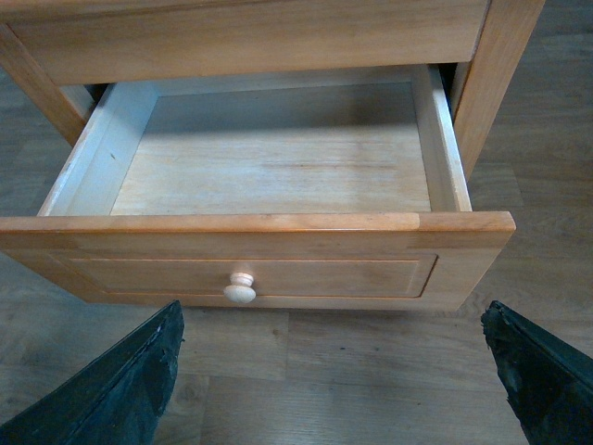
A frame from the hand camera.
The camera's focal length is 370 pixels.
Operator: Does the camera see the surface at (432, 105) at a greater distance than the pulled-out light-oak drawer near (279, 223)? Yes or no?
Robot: yes
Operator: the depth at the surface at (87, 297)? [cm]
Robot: Looks like 36.9 cm.
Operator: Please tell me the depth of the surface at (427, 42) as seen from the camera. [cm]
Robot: The camera is 28.4 cm from the surface at (427, 42).
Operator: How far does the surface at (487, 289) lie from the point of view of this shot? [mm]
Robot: Somewhere near 611 mm.
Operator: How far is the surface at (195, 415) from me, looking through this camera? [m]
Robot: I'd say 0.554 m.
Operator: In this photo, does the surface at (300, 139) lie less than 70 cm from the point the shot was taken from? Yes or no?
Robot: yes
